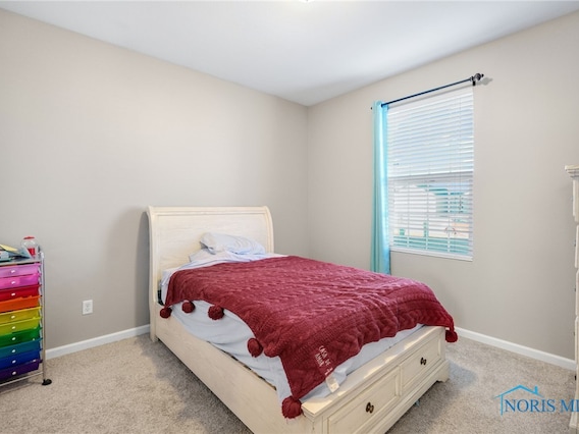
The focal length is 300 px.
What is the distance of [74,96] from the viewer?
2368mm

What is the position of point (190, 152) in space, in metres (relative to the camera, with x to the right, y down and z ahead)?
(-1.01, -0.66, 3.03)

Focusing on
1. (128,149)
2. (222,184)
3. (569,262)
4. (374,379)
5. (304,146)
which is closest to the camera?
(374,379)

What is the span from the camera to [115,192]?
257 cm

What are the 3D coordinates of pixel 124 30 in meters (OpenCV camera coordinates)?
(-1.31, -1.49, 2.36)

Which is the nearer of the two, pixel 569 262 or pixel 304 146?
pixel 569 262

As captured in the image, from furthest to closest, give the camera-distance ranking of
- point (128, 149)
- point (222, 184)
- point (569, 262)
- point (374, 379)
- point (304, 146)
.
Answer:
point (304, 146), point (222, 184), point (128, 149), point (569, 262), point (374, 379)

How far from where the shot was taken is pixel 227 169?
10.9ft

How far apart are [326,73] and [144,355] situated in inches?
123

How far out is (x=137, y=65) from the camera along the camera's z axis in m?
2.69

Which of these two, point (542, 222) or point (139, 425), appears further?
point (542, 222)

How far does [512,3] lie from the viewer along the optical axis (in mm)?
2101

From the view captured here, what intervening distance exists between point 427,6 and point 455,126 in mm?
1080

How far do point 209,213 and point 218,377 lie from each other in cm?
165

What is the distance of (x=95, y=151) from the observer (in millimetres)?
2465

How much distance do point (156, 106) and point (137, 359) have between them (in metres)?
2.20

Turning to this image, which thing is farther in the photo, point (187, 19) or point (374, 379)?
point (187, 19)

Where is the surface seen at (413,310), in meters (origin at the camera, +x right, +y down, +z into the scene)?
(0.75, 0.57, 1.85)

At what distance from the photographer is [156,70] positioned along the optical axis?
2800 millimetres

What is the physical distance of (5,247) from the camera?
6.29ft

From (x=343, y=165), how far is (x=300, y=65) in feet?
4.09

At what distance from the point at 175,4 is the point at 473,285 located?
326cm

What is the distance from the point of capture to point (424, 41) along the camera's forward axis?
2.54 meters
